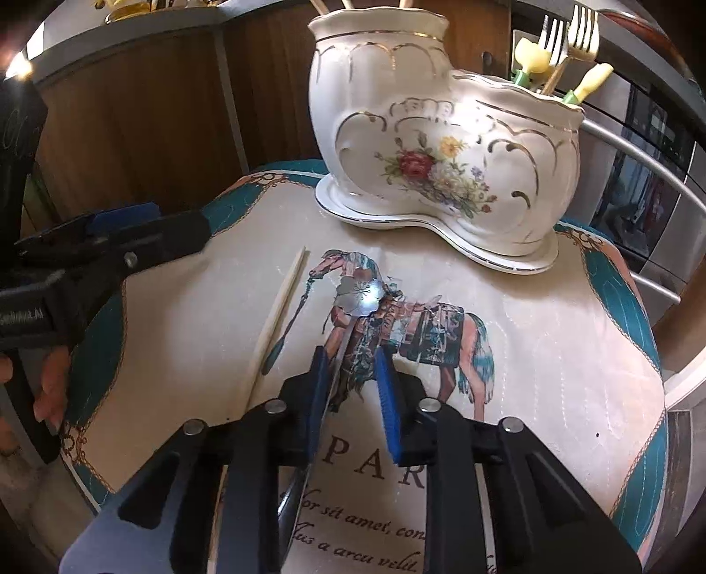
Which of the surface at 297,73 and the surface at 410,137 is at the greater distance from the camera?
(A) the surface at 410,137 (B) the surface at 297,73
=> (B)
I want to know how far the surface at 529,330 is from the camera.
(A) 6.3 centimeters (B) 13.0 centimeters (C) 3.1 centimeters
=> (B)
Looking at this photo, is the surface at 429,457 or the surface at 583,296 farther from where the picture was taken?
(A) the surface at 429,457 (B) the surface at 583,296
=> (B)
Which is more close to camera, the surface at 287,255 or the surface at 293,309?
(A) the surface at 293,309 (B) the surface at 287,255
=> (A)
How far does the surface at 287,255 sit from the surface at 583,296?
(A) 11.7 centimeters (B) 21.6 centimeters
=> (B)
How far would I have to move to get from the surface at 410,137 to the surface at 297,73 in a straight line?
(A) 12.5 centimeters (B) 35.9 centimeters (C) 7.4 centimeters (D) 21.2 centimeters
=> (B)
